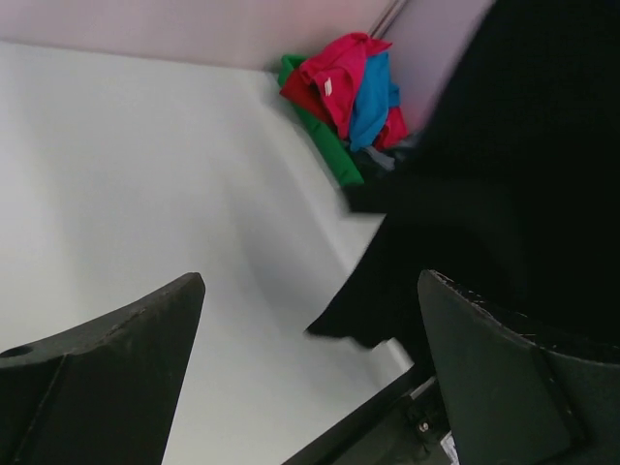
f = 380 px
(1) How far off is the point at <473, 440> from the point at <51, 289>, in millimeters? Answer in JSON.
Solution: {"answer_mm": 468}
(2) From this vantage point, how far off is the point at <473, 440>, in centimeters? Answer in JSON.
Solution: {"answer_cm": 10.1}
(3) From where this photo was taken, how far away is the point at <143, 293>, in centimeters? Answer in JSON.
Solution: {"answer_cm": 47.7}
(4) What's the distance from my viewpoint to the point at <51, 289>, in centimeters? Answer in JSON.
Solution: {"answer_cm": 42.6}
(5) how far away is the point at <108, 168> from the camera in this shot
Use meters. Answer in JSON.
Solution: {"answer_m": 0.539}
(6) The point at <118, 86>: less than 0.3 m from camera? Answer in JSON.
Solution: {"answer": false}
